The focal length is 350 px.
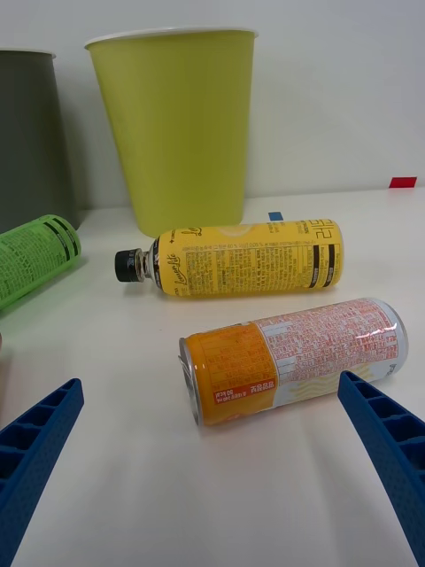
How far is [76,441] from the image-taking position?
0.21 m

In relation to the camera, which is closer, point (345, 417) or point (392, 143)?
point (345, 417)

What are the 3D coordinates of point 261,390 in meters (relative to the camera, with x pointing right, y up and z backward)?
(0.027, -0.057, -0.188)

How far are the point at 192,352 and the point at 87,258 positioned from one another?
29.4 cm

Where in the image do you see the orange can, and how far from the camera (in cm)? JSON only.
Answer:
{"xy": [293, 359], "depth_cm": 19.1}

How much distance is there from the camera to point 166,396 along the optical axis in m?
0.23

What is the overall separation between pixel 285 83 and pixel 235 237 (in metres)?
0.35

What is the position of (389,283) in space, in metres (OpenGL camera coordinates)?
(0.175, 0.001, -0.339)

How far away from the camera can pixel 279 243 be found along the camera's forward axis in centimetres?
30.1

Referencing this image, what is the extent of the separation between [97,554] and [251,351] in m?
0.12

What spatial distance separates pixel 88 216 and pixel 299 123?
0.38 meters

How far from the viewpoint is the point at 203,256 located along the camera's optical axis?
0.991 feet

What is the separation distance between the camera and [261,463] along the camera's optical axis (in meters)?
0.19

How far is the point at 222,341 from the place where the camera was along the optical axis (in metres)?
0.20

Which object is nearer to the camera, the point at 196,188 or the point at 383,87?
the point at 196,188

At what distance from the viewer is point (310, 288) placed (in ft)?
1.11

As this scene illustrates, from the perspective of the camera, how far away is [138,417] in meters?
0.22

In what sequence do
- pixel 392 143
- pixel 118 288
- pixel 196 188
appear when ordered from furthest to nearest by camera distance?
pixel 392 143, pixel 196 188, pixel 118 288
